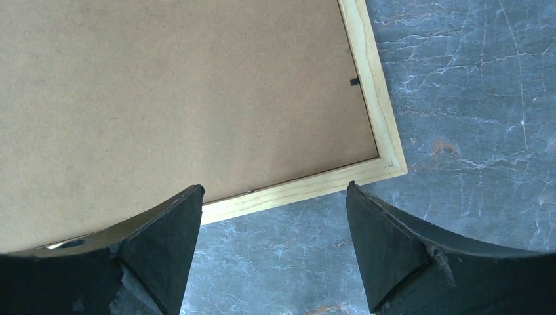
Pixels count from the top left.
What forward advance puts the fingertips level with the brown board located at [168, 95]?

9.8 cm

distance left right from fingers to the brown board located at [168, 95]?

left: 8.4 cm

